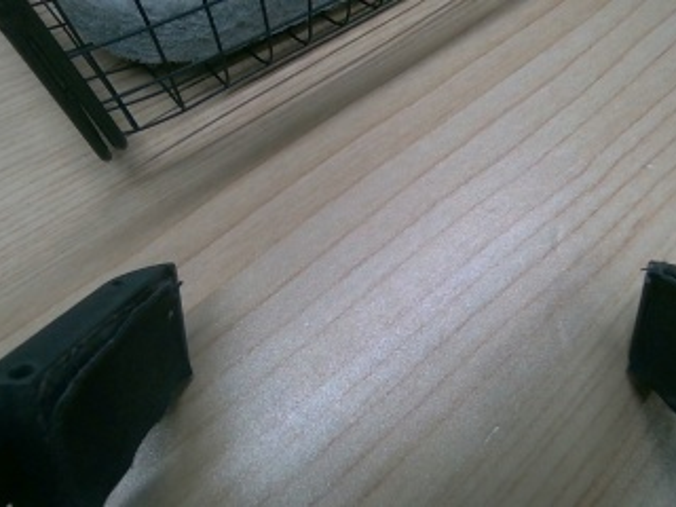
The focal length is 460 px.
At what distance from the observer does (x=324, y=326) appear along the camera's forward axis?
10.1 centimetres

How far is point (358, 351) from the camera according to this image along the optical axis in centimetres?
9.8

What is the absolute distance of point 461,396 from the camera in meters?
0.09

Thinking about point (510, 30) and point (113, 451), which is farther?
point (510, 30)

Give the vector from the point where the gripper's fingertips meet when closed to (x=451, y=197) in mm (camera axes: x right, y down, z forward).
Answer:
(13, -22, 1)

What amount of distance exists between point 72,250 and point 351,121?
0.08m

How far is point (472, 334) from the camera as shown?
0.10m

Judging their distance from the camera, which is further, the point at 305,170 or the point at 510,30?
the point at 510,30

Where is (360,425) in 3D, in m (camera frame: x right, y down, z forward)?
(0.004, 0.034, 0.091)

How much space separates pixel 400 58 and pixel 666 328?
0.333 ft

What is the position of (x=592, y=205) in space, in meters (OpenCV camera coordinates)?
(0.063, -0.012, 0.110)

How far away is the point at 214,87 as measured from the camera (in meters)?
0.14

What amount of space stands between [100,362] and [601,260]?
102mm

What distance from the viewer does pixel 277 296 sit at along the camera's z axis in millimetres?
104

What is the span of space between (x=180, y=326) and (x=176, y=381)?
0.039ft

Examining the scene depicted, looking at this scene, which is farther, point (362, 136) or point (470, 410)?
point (362, 136)

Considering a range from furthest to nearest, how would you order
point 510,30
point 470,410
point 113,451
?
point 510,30 > point 470,410 > point 113,451

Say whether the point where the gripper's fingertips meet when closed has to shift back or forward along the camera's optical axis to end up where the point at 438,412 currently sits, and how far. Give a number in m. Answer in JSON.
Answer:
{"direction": "back", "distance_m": 0.022}

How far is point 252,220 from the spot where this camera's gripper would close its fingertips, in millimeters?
39

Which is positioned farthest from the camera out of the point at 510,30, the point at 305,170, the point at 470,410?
the point at 510,30

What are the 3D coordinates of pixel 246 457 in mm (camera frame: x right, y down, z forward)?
(-18, 40, 89)

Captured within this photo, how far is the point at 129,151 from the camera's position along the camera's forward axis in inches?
4.95

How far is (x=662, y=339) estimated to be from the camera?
7.6cm

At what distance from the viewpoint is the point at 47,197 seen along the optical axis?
12.0cm

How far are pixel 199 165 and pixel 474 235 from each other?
7.3cm

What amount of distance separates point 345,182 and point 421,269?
0.03 meters

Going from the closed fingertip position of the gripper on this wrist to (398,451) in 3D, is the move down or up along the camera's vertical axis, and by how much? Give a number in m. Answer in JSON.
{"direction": "down", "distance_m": 0.031}
